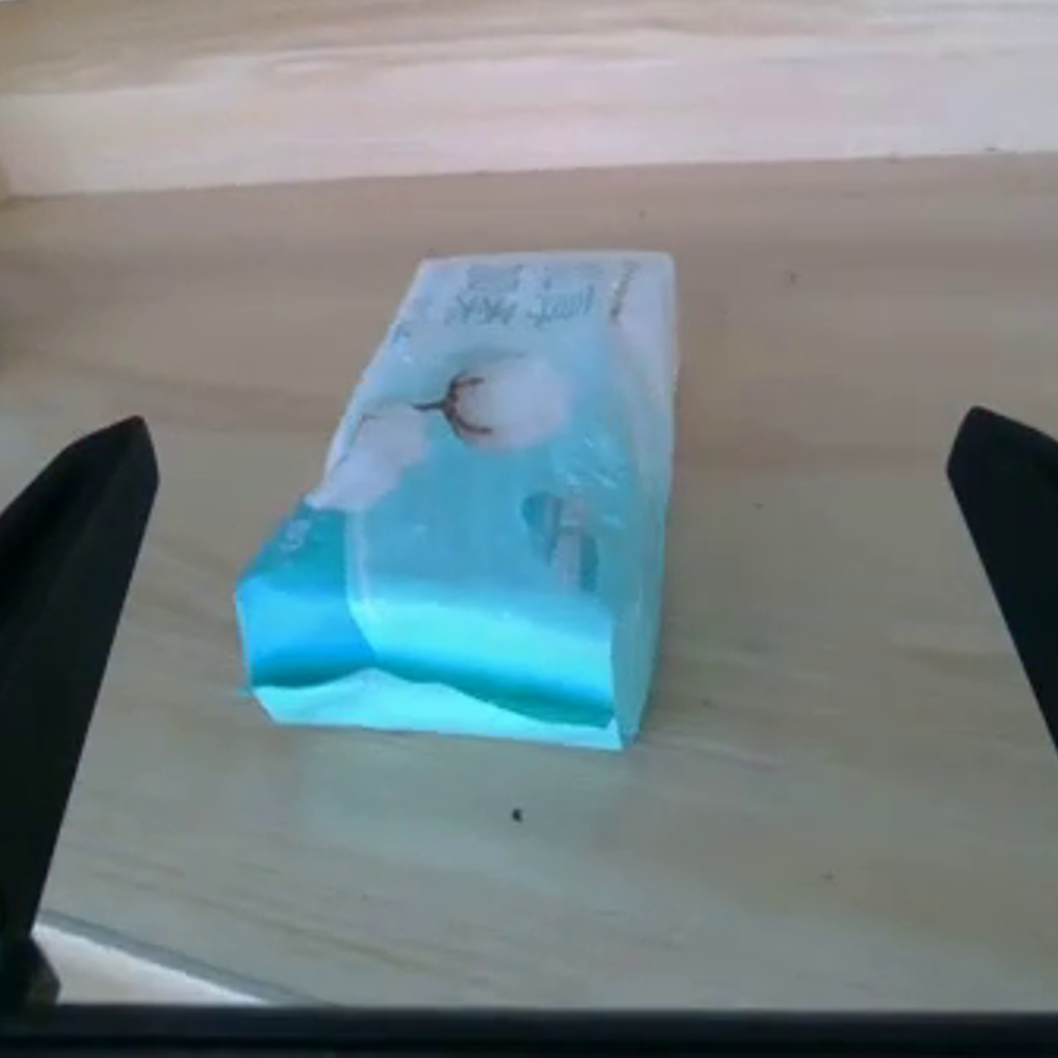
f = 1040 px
1. How wide must the gripper open to fit around the pack seen at (486, 508) in inches? No need to be exact. Format: JSON
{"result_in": 4}
2. Depth to the pack seen at (486, 508), please. Measure in inches. No need to be exact. Format: JSON
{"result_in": 11}
